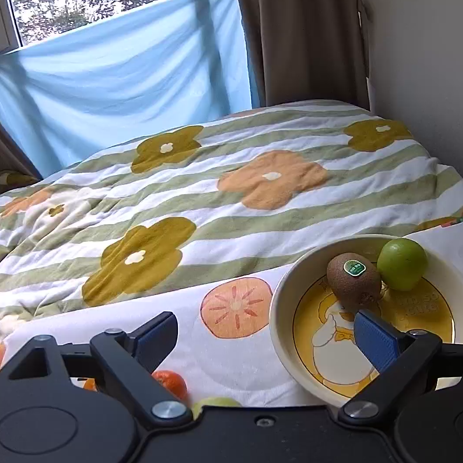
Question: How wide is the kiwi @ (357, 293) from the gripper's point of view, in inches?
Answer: About 1.9 in, judging by the image.

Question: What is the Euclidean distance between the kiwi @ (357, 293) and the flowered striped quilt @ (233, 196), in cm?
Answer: I get 58.0 cm.

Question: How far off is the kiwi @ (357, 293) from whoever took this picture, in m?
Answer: Looks like 0.296 m.

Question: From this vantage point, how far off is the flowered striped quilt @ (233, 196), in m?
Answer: It's 0.826 m away.

